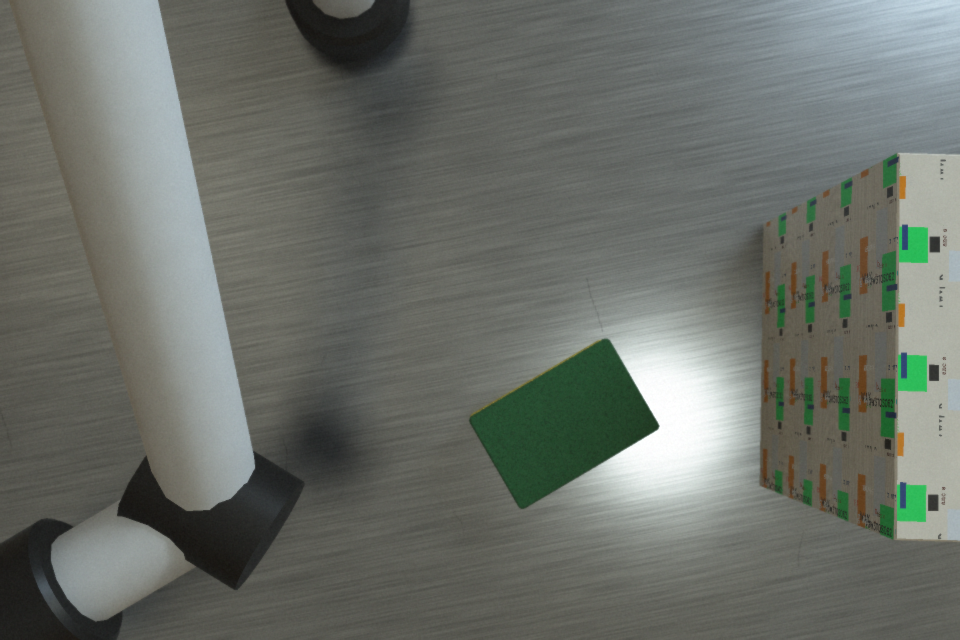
Question: How far away does the sponge at (563,422) sit from the point where this was shot?
Answer: 0.611 m.

Question: Next: overall length of the sponge at (563,422).
Answer: Roughly 0.094 m at its longest.

Question: The sponge at (563,422) — how wide is it in reality?
Answer: Just about 0.062 m.

Question: Guess how far the box at (867,350) is from the lens.
Answer: It's 0.471 m away.

